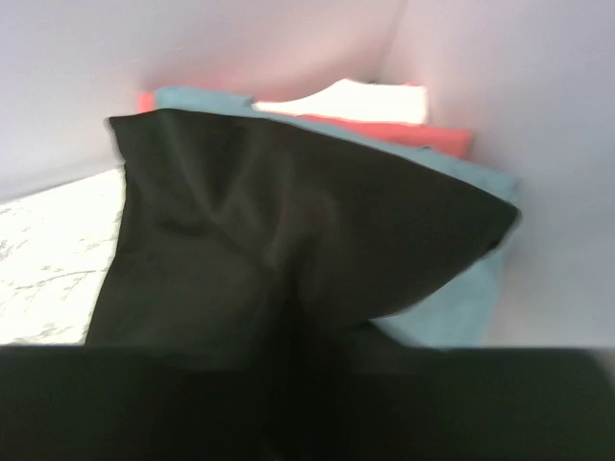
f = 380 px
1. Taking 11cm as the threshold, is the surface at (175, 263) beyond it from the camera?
yes
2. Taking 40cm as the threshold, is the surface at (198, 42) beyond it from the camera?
no
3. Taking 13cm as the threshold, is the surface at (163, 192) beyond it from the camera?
yes
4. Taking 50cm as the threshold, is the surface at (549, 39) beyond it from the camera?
no
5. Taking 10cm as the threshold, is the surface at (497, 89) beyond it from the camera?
yes
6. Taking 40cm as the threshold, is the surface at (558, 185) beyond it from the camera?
no
